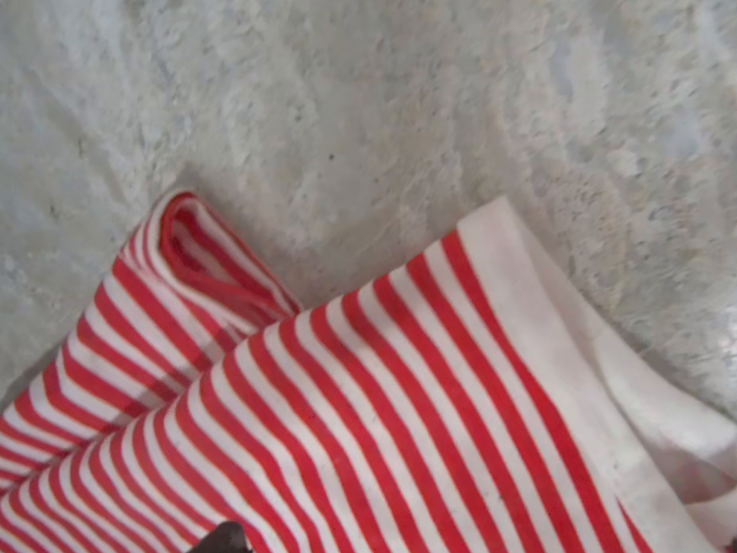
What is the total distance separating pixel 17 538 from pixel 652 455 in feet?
0.688

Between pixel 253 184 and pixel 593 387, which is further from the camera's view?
pixel 253 184

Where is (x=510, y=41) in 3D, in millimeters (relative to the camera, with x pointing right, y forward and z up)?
(34, 118, 53)

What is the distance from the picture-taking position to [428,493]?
0.472ft

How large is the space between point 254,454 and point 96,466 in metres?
0.055

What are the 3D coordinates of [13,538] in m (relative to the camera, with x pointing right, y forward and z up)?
(-0.116, 0.207, -0.082)

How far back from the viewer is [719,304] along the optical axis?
111mm

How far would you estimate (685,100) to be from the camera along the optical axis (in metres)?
0.105

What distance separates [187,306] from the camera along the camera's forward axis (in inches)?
6.09

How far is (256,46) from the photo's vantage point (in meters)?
0.143

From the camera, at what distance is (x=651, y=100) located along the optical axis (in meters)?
0.108

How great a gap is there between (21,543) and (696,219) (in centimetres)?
23.6

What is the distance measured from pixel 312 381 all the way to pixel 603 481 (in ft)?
0.265

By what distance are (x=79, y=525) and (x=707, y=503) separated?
0.191 m

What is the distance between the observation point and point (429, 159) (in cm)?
13.2

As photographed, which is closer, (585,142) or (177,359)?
(585,142)

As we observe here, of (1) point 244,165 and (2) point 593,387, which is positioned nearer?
(2) point 593,387

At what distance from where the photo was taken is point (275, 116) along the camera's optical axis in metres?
0.146

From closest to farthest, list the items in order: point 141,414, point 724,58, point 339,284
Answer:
point 724,58 < point 339,284 < point 141,414

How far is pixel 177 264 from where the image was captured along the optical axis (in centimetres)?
15.2

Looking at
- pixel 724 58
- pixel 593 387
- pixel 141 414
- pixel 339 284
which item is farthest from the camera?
pixel 141 414

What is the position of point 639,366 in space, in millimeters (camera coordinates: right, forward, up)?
(69, 120, -22)
